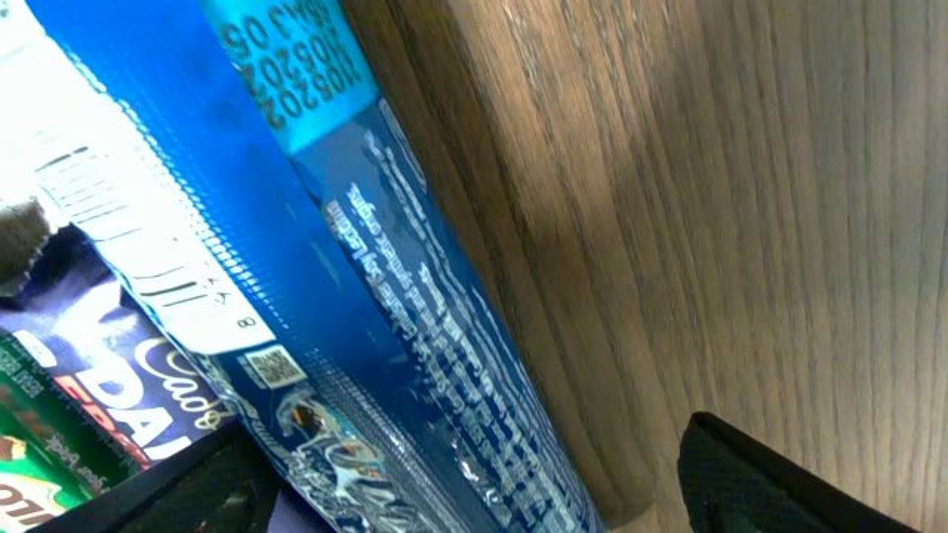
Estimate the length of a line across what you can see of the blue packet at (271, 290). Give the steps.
True span ≈ 4.0 cm
Endpoints: (174, 341), (435, 207)
Apparent span = sqrt((435 - 174)^2 + (341 - 207)^2) = 293 px
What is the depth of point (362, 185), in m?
0.060
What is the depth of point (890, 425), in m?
0.150
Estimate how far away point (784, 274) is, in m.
0.119
